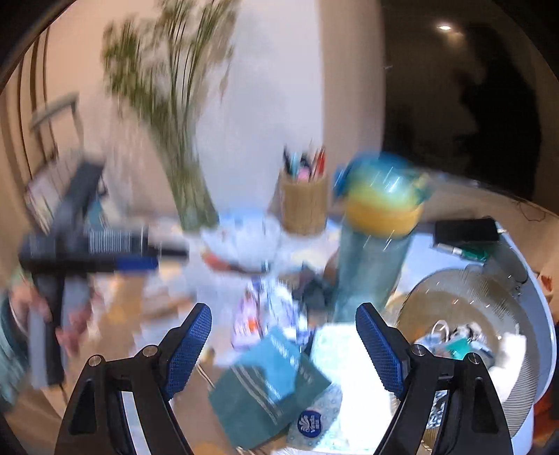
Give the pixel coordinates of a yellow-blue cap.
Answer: column 377, row 224
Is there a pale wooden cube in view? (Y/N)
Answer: N
